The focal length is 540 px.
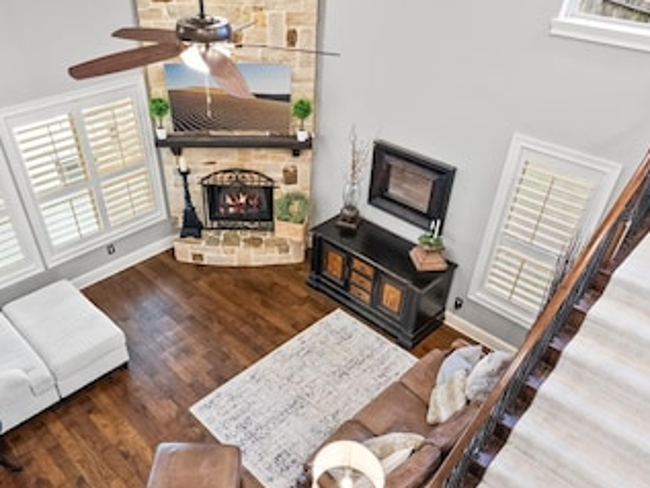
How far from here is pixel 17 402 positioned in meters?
4.20

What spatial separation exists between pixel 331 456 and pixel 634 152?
297 centimetres

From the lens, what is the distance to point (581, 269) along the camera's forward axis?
2.93 meters

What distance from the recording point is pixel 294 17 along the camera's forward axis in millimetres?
5396

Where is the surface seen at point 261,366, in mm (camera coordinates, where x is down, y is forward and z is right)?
(1190, 5083, -628)

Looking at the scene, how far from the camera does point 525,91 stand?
4336 millimetres

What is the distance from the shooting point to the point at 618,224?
132 inches

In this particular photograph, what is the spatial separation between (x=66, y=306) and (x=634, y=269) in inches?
186

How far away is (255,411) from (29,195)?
306 cm

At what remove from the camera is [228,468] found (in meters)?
3.62

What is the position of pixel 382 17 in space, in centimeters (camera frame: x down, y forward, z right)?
(-198, 496, 49)

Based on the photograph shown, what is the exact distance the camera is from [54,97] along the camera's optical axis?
16.4 ft

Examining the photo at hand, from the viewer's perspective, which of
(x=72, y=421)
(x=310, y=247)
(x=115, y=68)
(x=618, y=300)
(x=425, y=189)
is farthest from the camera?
(x=310, y=247)

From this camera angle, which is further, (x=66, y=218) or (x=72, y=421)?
(x=66, y=218)

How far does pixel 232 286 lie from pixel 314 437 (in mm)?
2249

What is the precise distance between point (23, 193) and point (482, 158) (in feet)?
14.2

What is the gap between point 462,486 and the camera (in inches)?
123

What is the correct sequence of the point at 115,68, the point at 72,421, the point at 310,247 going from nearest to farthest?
the point at 115,68, the point at 72,421, the point at 310,247

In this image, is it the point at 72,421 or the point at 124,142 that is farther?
the point at 124,142

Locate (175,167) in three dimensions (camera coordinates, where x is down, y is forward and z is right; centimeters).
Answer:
(-87, 616, -174)

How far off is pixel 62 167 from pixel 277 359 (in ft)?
9.56

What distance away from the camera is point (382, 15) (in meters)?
4.96
